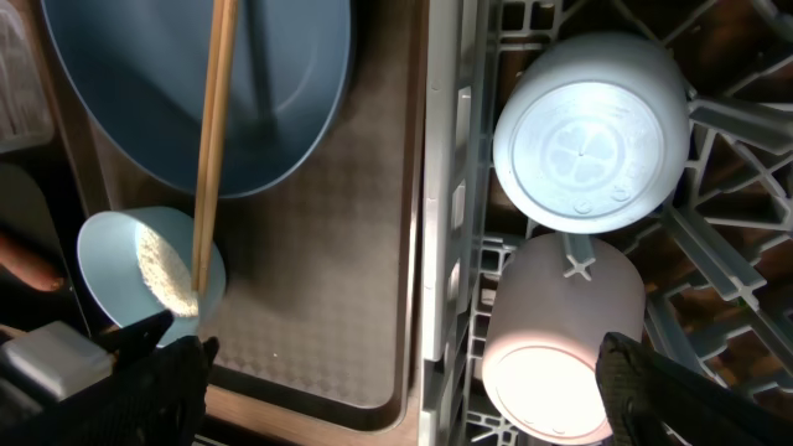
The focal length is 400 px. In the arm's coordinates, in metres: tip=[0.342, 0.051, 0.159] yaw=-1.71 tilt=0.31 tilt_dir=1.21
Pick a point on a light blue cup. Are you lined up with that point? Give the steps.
Light blue cup: pixel (125, 297)
Spot straight below the gripper: (448, 247)
Error right in the picture: about -0.291 m
Error up in the picture: about -0.122 m
Picture right, in the arm's axes = (cos(yaw), sin(yaw)) = (cos(-1.71), sin(-1.71)) = (-0.139, -0.990)
Picture up, in the arm's axes = (-sin(yaw), cos(yaw)) = (0.990, -0.139)
Move = error right * picture right + error up * picture up = -0.291 * (-0.139, -0.990) + (-0.122) * (0.990, -0.139) = (-0.080, 0.305) m
Target = tip + move = (0.342, 0.051) + (-0.080, 0.305) = (0.262, 0.356) m
Distance to move = sqrt((-0.080)^2 + 0.305^2) = 0.315 m
Lined up (within 0.02 m)? 0.315 >= 0.02, so no
